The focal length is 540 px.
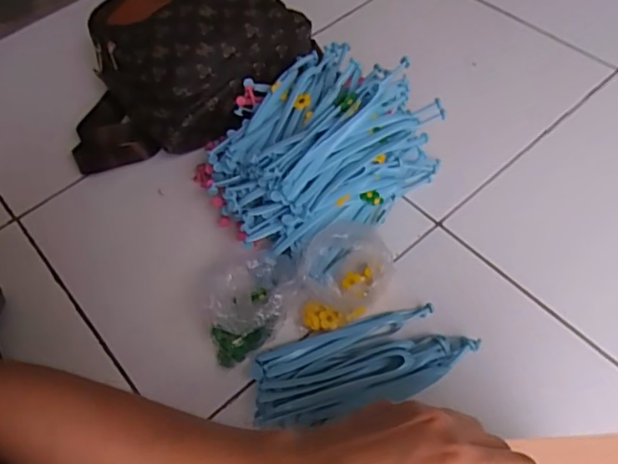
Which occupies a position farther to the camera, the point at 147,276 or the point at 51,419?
the point at 147,276

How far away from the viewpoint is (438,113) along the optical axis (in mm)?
605

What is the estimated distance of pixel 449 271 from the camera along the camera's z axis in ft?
2.077

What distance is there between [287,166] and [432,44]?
45.0cm

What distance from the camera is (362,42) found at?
0.948 metres

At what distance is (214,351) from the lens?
61.9cm

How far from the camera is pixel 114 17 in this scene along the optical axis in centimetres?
74.3

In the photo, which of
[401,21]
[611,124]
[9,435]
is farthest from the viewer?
[401,21]

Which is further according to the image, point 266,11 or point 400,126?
point 266,11

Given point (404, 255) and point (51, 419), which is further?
point (404, 255)

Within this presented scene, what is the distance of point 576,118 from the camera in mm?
754

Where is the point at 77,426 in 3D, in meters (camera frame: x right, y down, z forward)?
(-0.117, 0.099, 0.275)

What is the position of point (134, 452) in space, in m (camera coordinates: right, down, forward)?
(-0.086, 0.109, 0.269)

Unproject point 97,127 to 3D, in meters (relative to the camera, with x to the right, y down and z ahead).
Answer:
(-0.298, -0.148, 0.768)

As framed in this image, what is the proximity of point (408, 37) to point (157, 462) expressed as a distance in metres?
0.844

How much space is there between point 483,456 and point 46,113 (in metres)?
0.881

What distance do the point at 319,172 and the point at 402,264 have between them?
154 mm

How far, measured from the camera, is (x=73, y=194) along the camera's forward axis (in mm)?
734

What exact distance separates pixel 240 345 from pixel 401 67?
1.133 feet

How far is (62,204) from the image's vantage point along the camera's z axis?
0.730 meters

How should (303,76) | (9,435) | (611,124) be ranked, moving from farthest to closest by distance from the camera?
(611,124)
(303,76)
(9,435)

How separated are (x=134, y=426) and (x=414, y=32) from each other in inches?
32.96

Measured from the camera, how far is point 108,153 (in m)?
0.731
